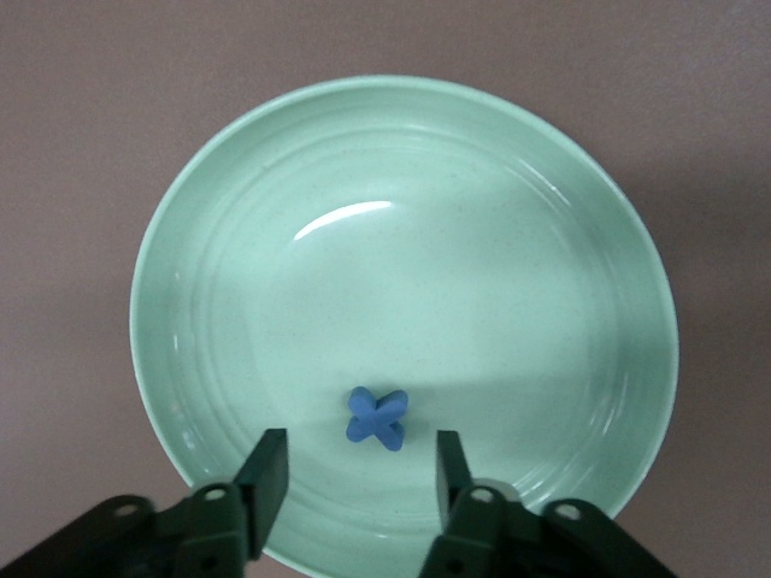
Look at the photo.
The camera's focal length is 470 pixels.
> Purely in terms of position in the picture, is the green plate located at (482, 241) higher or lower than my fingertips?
higher
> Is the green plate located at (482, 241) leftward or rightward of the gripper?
right
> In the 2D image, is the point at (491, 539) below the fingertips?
yes
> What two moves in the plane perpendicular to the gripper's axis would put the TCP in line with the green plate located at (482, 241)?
right 45 millimeters; up 81 millimeters
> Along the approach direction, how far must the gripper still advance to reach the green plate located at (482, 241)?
about 16 millimeters
